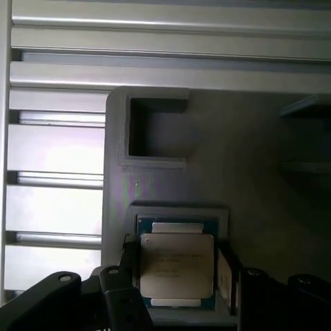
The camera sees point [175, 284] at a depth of 15.6 cm.
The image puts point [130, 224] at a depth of 16.1 cm.
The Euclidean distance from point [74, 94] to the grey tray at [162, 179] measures 7.9 cm.
